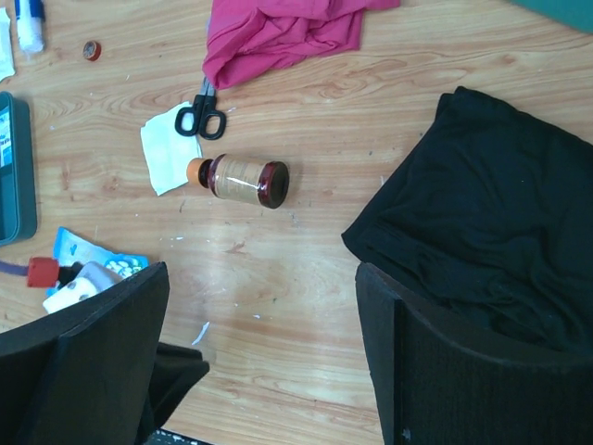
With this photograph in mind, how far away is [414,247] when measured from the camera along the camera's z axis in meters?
0.309

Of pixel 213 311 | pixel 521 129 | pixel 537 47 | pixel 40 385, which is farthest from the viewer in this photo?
pixel 213 311

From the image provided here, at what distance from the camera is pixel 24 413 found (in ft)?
0.208

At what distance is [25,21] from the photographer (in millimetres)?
529

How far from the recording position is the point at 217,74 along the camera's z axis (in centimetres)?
39.7

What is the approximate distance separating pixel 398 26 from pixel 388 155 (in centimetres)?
11.8

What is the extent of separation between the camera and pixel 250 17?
0.373m

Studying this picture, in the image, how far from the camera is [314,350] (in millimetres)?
372

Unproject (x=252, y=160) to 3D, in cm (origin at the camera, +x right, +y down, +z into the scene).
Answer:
(-4.1, -5.7, 37.0)

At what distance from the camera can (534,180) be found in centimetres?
28.5

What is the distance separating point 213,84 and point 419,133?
0.679 feet

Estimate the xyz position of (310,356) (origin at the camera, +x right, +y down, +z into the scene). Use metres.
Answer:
(0.013, 0.125, 0.373)

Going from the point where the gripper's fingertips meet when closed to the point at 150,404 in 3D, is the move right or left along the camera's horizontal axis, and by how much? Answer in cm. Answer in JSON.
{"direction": "left", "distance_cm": 10.3}

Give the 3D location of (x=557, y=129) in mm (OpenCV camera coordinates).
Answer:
(185, -66, 290)

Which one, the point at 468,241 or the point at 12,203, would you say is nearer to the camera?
the point at 468,241

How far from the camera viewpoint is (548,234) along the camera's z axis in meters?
0.278

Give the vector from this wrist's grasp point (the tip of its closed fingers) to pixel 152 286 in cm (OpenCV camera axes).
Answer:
(-3.4, 0.2, -2.1)

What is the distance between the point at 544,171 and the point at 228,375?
332 mm

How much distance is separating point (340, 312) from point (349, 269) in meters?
0.041

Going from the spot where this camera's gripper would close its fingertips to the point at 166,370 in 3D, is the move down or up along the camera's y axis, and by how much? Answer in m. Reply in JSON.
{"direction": "down", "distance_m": 0.109}

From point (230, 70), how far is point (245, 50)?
2.7 cm

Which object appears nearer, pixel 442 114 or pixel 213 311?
pixel 442 114

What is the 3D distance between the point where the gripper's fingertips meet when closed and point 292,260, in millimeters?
239

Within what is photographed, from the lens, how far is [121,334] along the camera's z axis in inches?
4.05

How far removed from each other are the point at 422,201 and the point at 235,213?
18.9cm

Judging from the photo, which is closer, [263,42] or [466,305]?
[466,305]

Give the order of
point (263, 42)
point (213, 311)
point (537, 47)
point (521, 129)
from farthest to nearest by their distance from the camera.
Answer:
point (213, 311)
point (263, 42)
point (537, 47)
point (521, 129)
